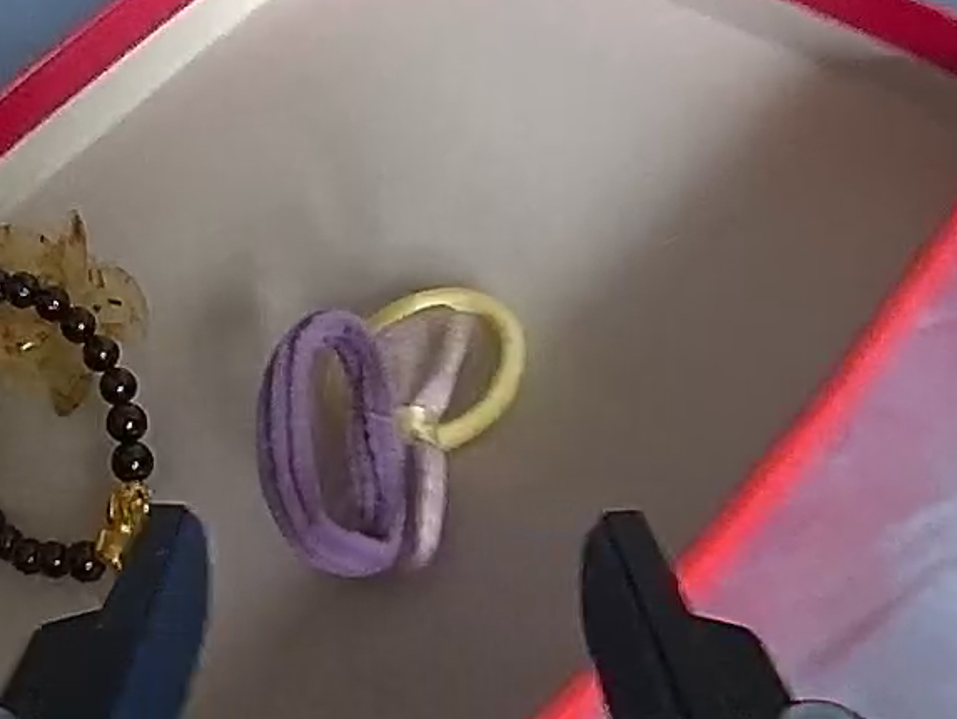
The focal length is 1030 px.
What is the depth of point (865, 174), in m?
0.194
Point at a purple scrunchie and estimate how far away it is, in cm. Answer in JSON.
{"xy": [394, 474], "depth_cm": 17.4}
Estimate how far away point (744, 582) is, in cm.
15.7
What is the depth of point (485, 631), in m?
0.164
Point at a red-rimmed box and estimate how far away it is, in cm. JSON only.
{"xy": [700, 149], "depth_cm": 21.4}
